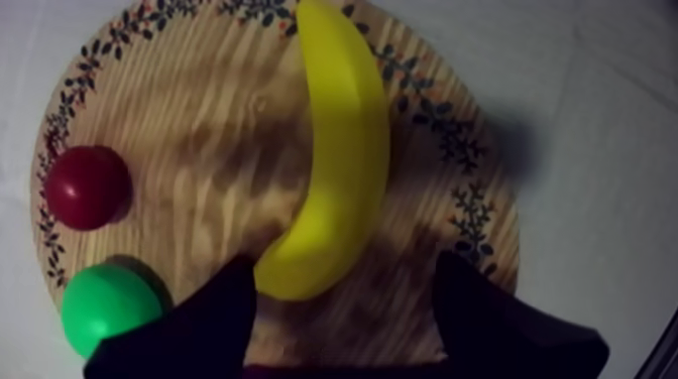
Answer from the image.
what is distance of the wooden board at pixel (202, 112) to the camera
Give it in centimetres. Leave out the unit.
21.5
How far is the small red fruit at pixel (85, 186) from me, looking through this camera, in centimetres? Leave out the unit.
18.5
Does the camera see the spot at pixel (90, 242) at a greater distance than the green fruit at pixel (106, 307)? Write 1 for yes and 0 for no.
1
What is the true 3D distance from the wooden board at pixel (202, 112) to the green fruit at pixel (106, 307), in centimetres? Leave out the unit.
12.6
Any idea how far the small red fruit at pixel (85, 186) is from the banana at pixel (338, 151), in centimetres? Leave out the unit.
14.3
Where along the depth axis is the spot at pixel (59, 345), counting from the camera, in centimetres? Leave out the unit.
26.1
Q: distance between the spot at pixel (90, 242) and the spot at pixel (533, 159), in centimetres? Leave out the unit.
28.9
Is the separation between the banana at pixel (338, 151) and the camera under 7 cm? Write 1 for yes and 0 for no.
0
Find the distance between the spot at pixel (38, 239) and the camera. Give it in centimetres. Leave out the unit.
23.4
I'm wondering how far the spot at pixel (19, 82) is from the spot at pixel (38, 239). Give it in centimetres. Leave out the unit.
12.8
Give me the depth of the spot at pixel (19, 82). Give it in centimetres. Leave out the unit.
22.8
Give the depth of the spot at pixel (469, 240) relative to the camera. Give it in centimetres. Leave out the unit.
20.3
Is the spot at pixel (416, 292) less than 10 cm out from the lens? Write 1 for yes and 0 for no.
0
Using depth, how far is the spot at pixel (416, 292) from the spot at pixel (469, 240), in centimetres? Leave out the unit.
4.3
